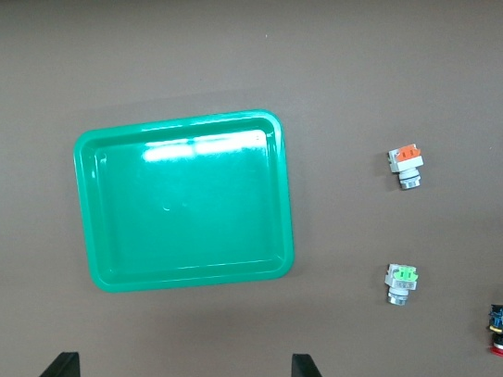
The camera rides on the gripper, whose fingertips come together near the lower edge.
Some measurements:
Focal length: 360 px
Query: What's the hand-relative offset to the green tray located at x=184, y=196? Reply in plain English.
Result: Roughly 3.1 cm to the left, 7.3 cm up and 43.6 cm forward.
